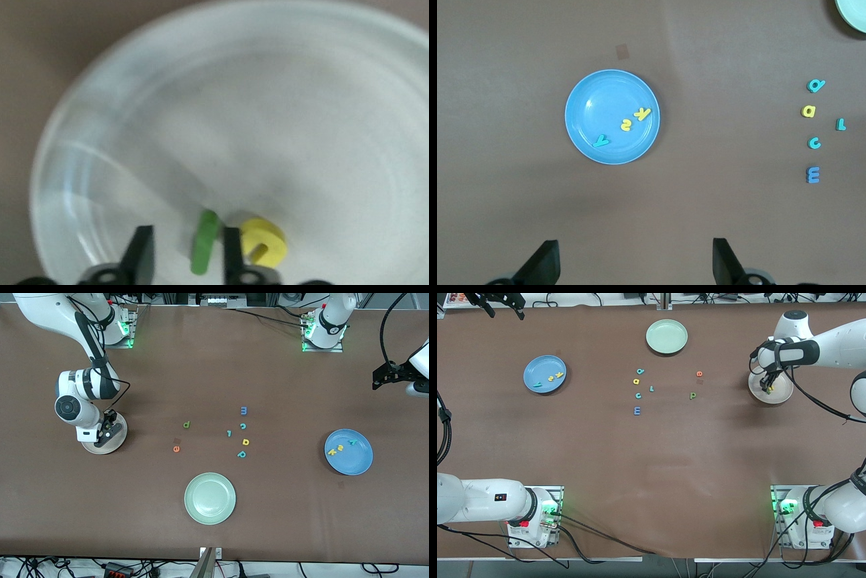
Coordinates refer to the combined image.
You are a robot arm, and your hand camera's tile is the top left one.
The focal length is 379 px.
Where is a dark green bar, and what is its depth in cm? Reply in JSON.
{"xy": [206, 241], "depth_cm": 17.3}
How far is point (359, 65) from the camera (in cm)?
14.7
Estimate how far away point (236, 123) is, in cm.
16.1
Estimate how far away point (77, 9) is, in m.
0.154
